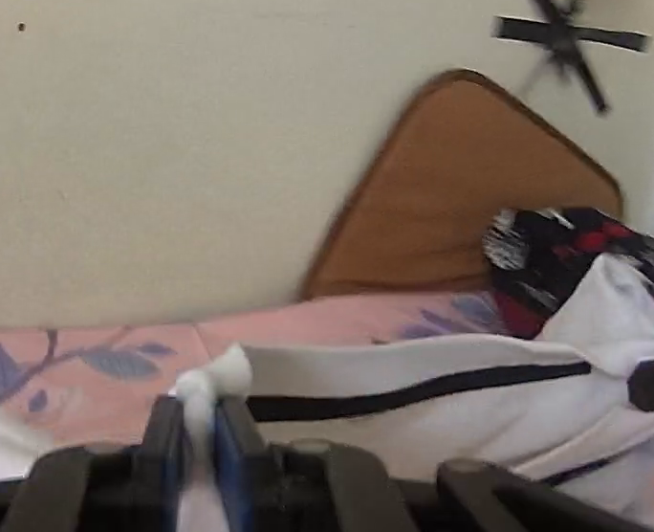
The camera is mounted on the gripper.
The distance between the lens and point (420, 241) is 23 inches.
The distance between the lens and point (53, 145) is 17 inches.
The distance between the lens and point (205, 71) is 18 inches.
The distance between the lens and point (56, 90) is 16 inches.
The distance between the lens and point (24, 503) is 3 inches.
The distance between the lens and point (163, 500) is 4 inches.
